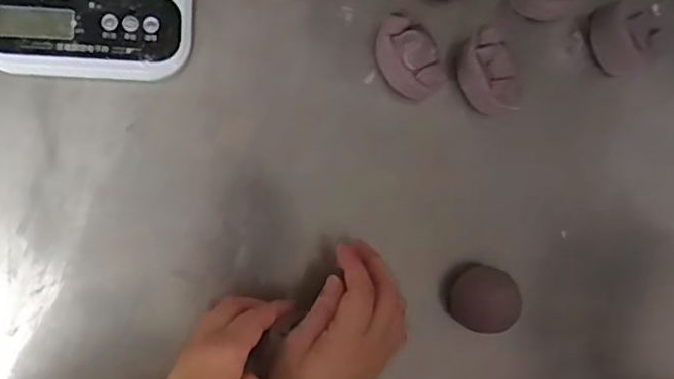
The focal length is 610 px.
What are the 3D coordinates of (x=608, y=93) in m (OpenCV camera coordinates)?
(0.227, -0.080, 0.510)

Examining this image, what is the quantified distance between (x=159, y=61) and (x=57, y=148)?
9.9 cm

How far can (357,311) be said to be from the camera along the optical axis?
0.405 meters

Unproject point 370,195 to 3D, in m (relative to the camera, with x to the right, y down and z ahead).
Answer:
(0.027, 0.004, 0.488)

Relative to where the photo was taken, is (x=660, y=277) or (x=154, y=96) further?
(x=660, y=277)

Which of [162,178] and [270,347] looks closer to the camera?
[270,347]

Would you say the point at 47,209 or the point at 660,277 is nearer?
the point at 47,209

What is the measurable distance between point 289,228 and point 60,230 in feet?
0.550

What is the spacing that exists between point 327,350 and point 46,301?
213mm

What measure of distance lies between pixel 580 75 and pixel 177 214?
0.342 metres

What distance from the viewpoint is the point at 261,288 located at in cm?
46.7

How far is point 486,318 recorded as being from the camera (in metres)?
0.458

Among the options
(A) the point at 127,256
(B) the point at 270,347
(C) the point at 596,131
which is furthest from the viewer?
(C) the point at 596,131

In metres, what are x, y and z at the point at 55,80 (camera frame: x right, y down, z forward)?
(-0.202, -0.079, 0.442)

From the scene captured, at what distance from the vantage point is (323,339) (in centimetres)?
40.0

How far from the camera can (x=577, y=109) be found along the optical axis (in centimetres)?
49.0

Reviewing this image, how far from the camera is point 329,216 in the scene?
19.03 inches

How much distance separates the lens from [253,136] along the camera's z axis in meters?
0.470

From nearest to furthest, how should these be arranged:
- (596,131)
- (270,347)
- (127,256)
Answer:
(270,347) < (127,256) < (596,131)

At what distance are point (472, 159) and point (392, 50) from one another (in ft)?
0.364

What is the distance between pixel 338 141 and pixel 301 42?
8.2 cm

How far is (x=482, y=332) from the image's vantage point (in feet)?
1.526

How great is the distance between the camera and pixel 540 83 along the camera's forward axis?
49.4 centimetres
